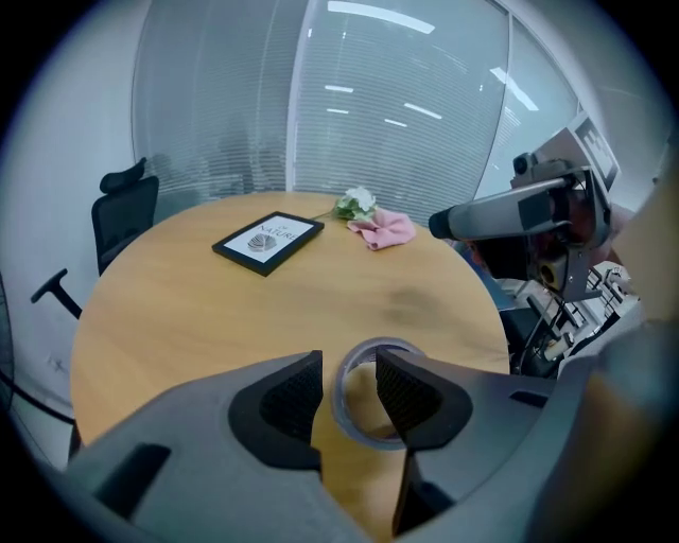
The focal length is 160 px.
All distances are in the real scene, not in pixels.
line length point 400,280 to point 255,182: 82.4 centimetres
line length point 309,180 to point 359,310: 72.4 centimetres
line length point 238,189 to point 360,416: 98.6 centimetres
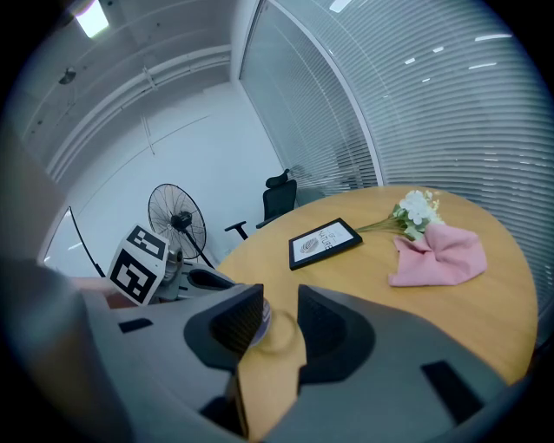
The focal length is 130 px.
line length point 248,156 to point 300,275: 150.3 centimetres
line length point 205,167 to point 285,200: 101.8 centimetres
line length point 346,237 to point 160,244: 39.8 centimetres
